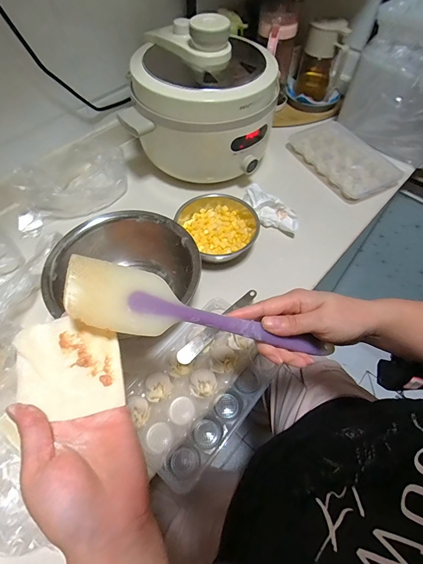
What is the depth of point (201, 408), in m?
0.416
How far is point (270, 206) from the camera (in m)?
0.568
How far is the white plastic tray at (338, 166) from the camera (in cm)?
68.3
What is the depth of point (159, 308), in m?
0.280
